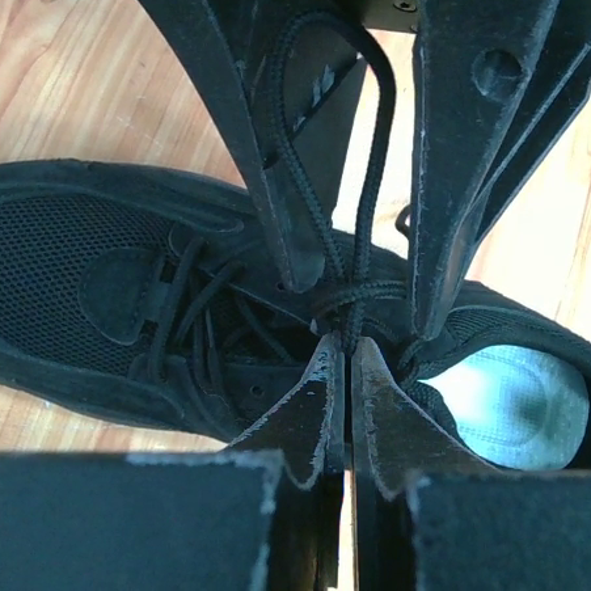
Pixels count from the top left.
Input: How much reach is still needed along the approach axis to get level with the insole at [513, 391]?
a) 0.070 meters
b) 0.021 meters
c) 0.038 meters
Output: c)
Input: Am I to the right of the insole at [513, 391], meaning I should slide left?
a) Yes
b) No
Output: b)
